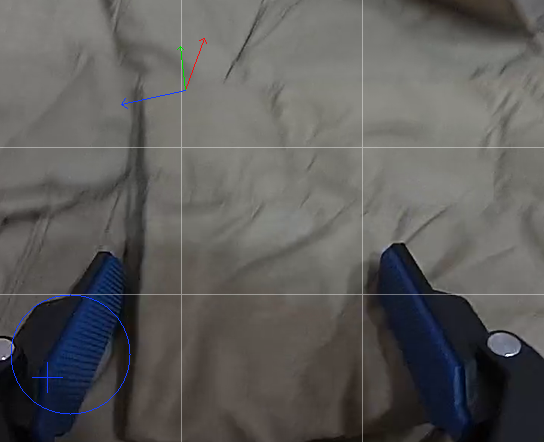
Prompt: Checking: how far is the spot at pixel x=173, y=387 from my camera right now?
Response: 0.114m

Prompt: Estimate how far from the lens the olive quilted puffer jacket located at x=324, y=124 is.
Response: 0.164m

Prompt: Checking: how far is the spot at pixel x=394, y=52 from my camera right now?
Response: 0.188m

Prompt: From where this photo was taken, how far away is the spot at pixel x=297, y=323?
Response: 0.124m

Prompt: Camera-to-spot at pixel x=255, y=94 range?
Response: 0.169m

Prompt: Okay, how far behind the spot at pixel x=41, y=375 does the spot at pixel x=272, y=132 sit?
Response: 0.088m

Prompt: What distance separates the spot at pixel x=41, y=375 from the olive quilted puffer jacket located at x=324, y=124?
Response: 0.126m

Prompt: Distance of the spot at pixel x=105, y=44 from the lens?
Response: 0.177m

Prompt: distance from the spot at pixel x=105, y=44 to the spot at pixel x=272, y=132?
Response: 0.084m

